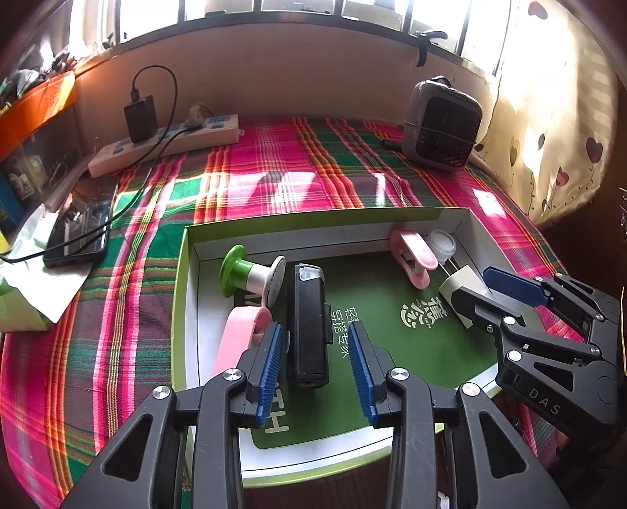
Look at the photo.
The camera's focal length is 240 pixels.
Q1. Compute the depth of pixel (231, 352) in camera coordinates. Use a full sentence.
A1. From where the picture was taken, pixel (231, 352) is about 0.107 m away.

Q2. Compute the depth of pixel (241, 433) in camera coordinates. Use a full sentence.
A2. From where the picture was taken, pixel (241, 433) is about 0.101 m away.

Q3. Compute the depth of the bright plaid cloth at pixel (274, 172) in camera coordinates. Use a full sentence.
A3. From where the picture was taken, the bright plaid cloth at pixel (274, 172) is about 0.256 m away.

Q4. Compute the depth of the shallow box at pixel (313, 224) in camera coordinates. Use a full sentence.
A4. From where the picture was taken, the shallow box at pixel (313, 224) is about 0.167 m away.

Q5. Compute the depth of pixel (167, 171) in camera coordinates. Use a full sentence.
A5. From where the picture was taken, pixel (167, 171) is about 0.249 m away.

